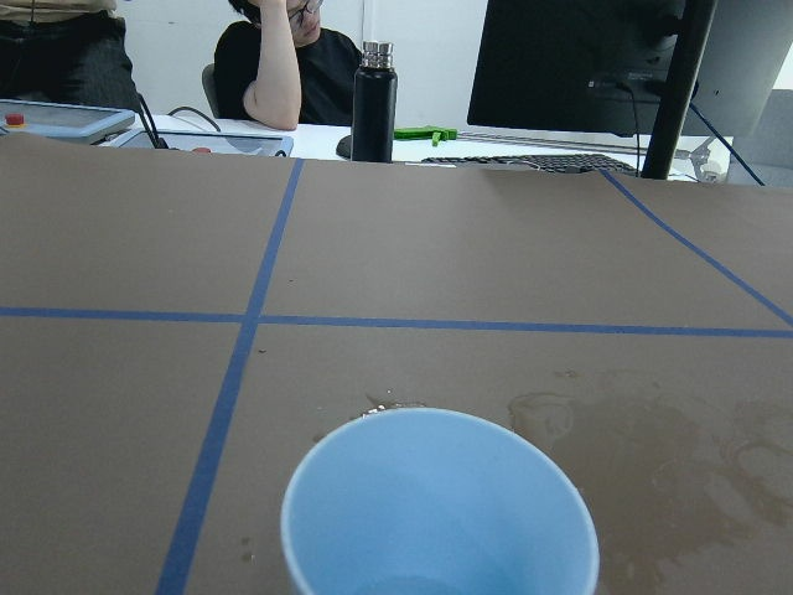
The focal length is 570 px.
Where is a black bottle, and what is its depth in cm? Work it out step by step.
Pixel: (376, 77)
Edge pixels: (353, 100), (394, 103)
Size in pixels = sqrt((394 - 353)**2 + (103 - 100)**2) = 41 px
Actual size ~ 6.7 cm
Distance = focal length * actual size / size in pixels = 570 * 6.7 / 41 = 93.1 cm
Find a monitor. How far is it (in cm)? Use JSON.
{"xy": [563, 65], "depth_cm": 81.1}
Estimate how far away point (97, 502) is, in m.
0.237
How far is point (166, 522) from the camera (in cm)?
23.1
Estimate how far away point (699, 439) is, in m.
0.304
